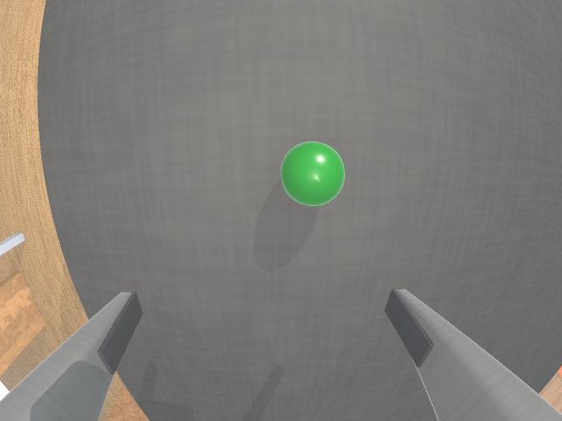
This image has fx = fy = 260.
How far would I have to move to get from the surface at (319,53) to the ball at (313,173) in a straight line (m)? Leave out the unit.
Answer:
0.071
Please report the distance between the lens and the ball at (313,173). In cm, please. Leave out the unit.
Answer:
10.9
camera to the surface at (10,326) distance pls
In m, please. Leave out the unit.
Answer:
0.697
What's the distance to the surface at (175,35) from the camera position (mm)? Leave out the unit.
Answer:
112
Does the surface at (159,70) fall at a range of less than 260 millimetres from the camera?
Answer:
Yes
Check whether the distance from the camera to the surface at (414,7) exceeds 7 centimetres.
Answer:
Yes
